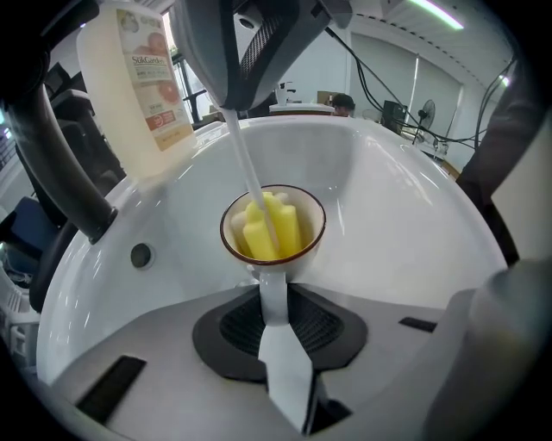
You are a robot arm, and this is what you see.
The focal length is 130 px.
[INFO] the spot at pixel [172, 118] camera range: 9.9 centimetres
[INFO] estimated depth of the spot at pixel [302, 101]: 232.1 centimetres
[INFO] farther one between the spot at pixel [220, 147] and the spot at pixel [303, 110]: the spot at pixel [303, 110]
